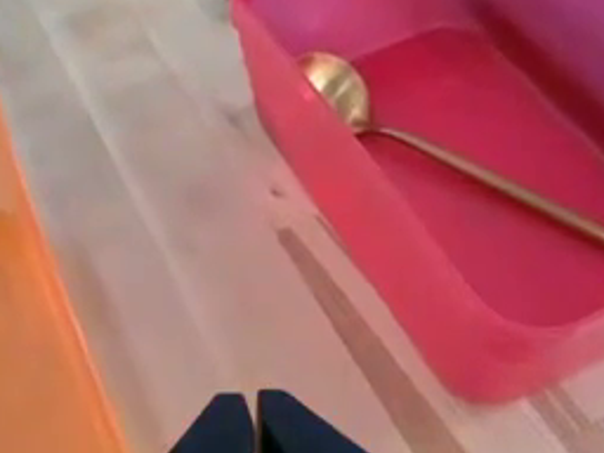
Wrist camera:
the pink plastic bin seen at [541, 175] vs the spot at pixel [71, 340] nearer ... spot at pixel [71, 340]
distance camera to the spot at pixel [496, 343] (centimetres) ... 22
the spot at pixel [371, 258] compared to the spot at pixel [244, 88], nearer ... spot at pixel [371, 258]
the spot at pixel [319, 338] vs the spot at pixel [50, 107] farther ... spot at pixel [50, 107]
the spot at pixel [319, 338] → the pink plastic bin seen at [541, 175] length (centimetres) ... 11
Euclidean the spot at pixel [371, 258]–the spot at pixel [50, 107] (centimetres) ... 17
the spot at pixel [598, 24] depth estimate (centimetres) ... 31
